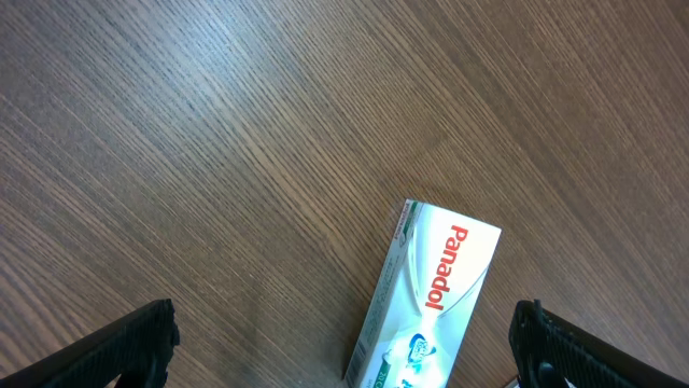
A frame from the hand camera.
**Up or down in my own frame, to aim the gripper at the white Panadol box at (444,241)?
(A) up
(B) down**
B

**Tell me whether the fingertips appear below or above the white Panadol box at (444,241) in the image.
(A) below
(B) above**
A

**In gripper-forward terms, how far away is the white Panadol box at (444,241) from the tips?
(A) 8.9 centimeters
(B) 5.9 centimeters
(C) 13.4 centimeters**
A

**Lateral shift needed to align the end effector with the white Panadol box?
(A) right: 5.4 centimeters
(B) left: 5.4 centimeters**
A

